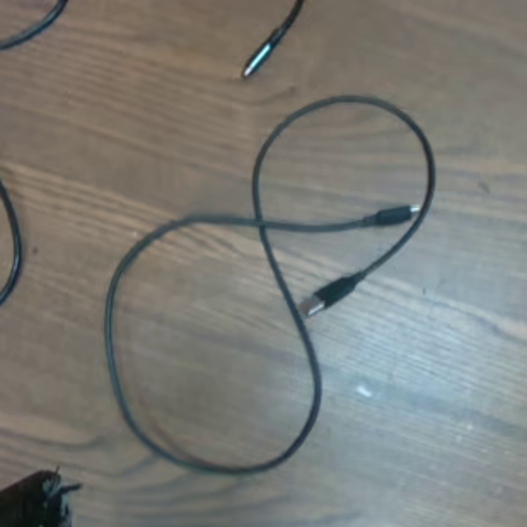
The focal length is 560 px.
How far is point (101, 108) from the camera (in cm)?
40.3
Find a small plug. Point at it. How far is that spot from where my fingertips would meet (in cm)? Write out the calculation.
Where the fingertips would meet: pixel (336, 504), depth ≈ 9.5 cm
Small plug: pixel (338, 289), depth ≈ 39.3 cm
Forward = object depth − fingertip depth = 39.3 − 9.5 = 29.8 cm
Right of the fingertips ≈ -0.2 cm
Down from the fingertips ≈ -4.7 cm
Distance = √(forward² + right² + down²) = √(29.8² + (-0.2)² + (-4.7)²) = 30.2 cm
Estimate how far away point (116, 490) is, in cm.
36.8
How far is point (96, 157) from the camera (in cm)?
39.8
